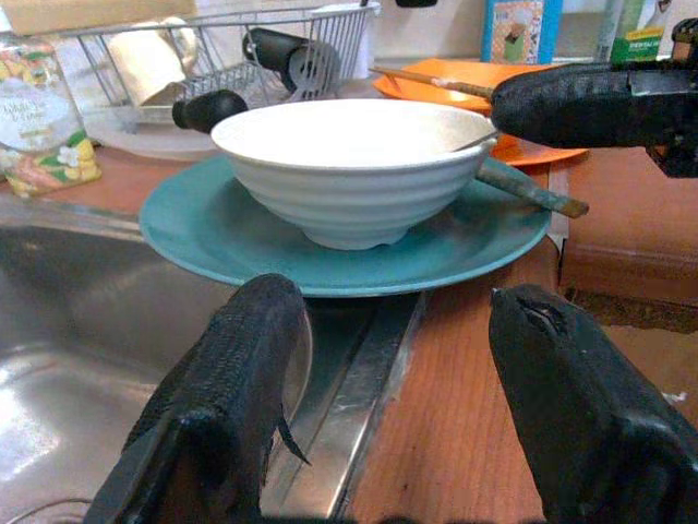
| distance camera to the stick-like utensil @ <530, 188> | 23.6 centimetres |
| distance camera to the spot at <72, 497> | 32.2 centimetres |
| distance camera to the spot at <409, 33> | 75.6 centimetres |
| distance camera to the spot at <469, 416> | 17.1 centimetres |
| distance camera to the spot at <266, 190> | 20.7 centimetres |
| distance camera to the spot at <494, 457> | 15.6 centimetres |
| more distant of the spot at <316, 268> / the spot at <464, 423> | the spot at <316, 268> |
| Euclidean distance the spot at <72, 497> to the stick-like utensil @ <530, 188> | 37.6 centimetres |
